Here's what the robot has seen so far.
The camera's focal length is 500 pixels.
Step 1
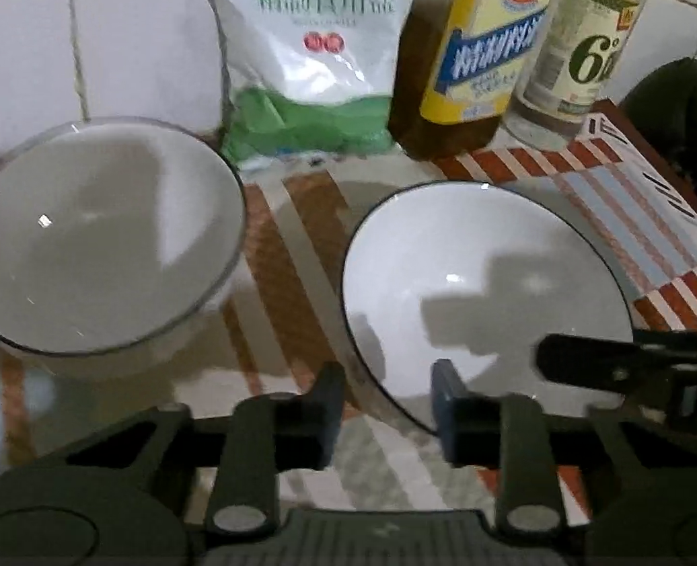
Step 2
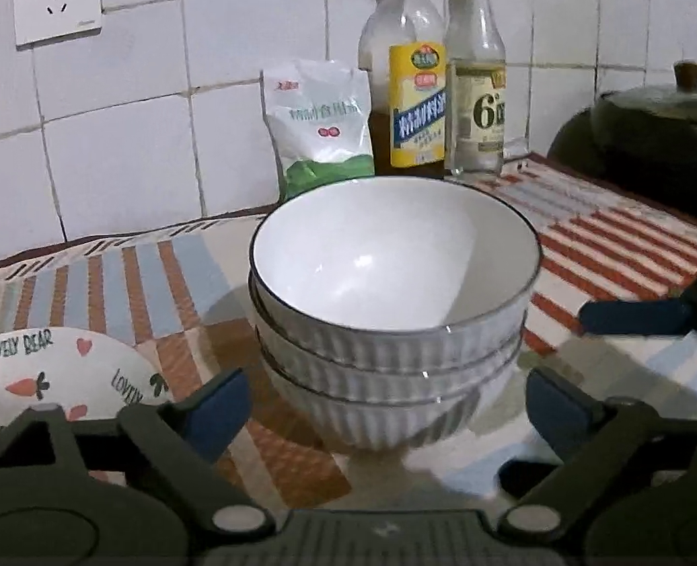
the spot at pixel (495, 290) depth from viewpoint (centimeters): 22.3
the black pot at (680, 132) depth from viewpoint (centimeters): 47.3
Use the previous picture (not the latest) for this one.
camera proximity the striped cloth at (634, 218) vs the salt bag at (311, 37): salt bag
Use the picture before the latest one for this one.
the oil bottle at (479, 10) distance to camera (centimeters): 22.9
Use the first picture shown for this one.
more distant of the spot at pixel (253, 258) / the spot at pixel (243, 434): spot at pixel (253, 258)
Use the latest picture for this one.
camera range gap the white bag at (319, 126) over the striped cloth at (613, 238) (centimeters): 7.4
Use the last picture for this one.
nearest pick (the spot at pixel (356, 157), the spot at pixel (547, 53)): spot at pixel (356, 157)
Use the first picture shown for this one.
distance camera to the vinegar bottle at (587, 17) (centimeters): 26.4
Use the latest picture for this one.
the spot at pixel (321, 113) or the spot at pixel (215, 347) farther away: spot at pixel (321, 113)
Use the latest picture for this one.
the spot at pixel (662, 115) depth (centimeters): 48.6
